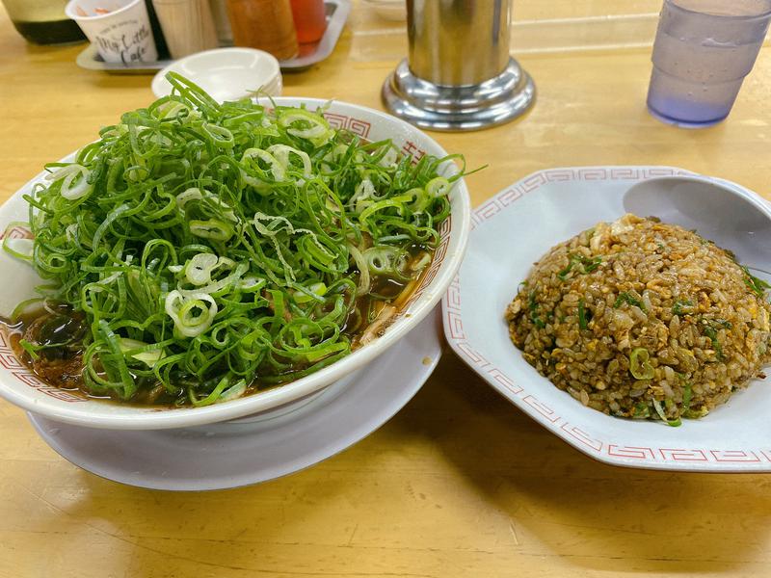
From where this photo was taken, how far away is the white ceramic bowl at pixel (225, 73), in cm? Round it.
63 centimeters.
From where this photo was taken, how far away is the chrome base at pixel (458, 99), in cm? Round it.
59 centimeters.
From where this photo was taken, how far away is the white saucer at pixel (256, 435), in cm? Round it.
35 centimeters.
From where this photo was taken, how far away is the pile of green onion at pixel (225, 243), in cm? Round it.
34 centimeters.
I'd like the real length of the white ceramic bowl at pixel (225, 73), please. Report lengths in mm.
95 millimeters.
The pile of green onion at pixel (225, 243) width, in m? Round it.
0.17 meters.
